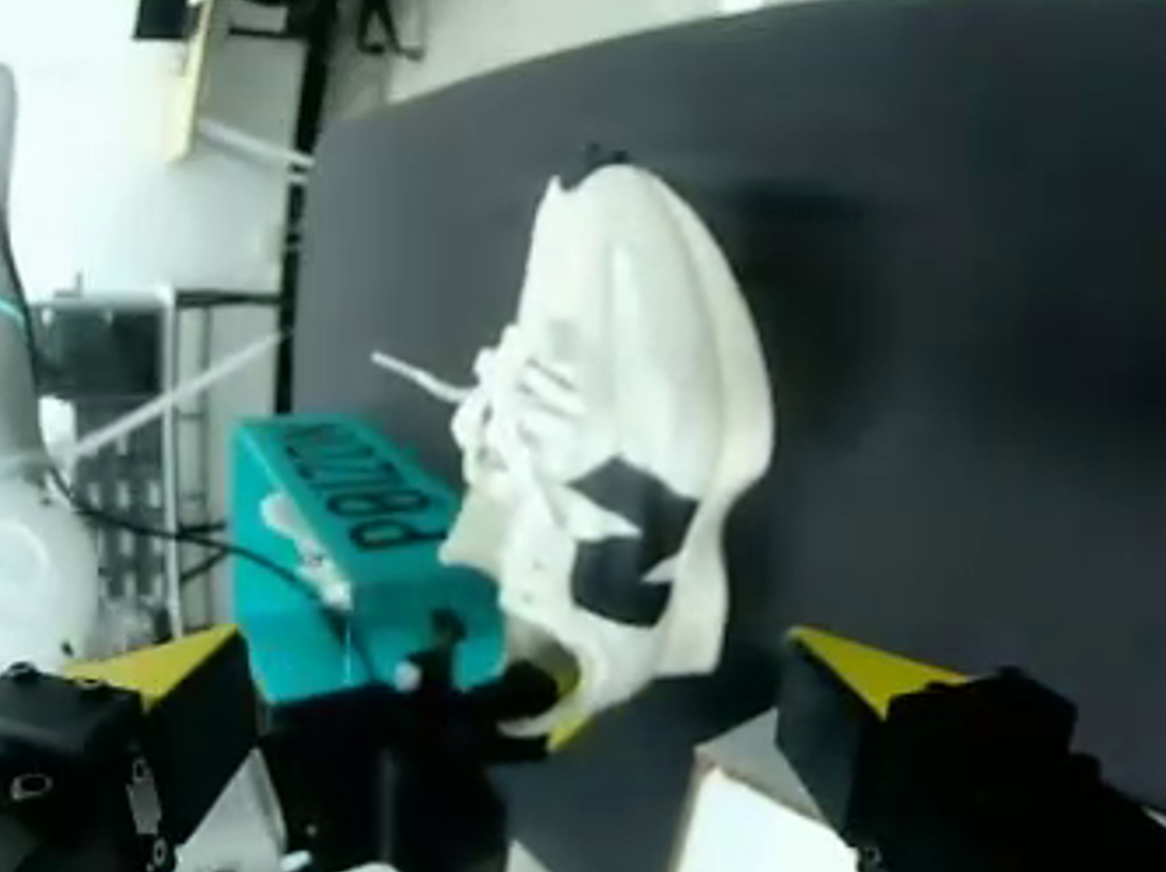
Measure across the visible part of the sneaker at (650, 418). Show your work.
True size ≈ 13.8 cm
Edges: (467, 491), (763, 375)
Size in the image = √((763 − 467)² + (491 − 375)²) = 318 px
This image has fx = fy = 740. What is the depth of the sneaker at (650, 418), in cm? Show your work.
Distance = focal length × true size ÷ size in the image = 740 × 13.8 ÷ 318 = 32.1 cm
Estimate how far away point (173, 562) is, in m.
2.770
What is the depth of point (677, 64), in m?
0.455
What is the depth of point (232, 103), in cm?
303.3
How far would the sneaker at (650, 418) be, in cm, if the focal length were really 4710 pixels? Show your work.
Distance = focal length × true size ÷ size in the image = 4710 × 13.8 ÷ 318 = 204.4 cm
